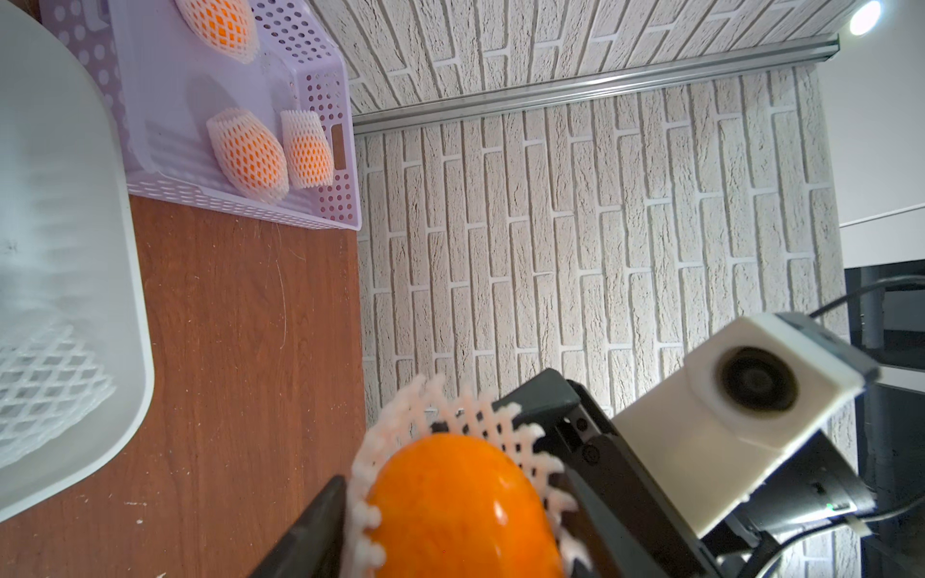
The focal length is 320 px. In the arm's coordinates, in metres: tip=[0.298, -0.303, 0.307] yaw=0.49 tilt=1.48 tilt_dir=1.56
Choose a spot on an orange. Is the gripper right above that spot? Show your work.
Orange: pixel (457, 500)
Spot straight below the gripper: (455, 482)
Offset right in the image ~ -0.020 m
Offset up in the image ~ -0.006 m
Image right, in the arm's axes = (cos(yaw), sin(yaw)) = (cos(0.49), sin(0.49)) = (0.882, 0.471)
Image up, in the arm's axes = (-sin(yaw), cos(yaw)) = (-0.471, 0.882)
Move = offset right * image right + offset up * image up = -0.020 * (0.882, 0.471) + (-0.006) * (-0.471, 0.882) = (-0.015, -0.015) m
Goal = tip + move = (0.298, -0.303) + (-0.015, -0.015) = (0.283, -0.318) m
Length of the move = sqrt((-0.015)**2 + (-0.015)**2) = 0.021 m
Lined up (within 0.02 m)? 0.021 >= 0.02, so no
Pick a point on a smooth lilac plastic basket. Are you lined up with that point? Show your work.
Smooth lilac plastic basket: pixel (168, 83)
Spot straight below the gripper: (455, 482)
Offset right in the image ~ -0.009 m
Offset up in the image ~ 0.325 m
Image right, in the arm's axes = (cos(yaw), sin(yaw)) = (cos(0.49), sin(0.49)) = (0.882, 0.471)
Image up, in the arm's axes = (-sin(yaw), cos(yaw)) = (-0.471, 0.882)
Move = offset right * image right + offset up * image up = -0.009 * (0.882, 0.471) + 0.325 * (-0.471, 0.882) = (-0.161, 0.282) m
Goal = tip + move = (0.298, -0.303) + (-0.161, 0.282) = (0.137, -0.021) m
Length of the move = sqrt((-0.161)**2 + 0.282**2) = 0.325 m
Lined up (within 0.02 m)? 0.325 >= 0.02, so no
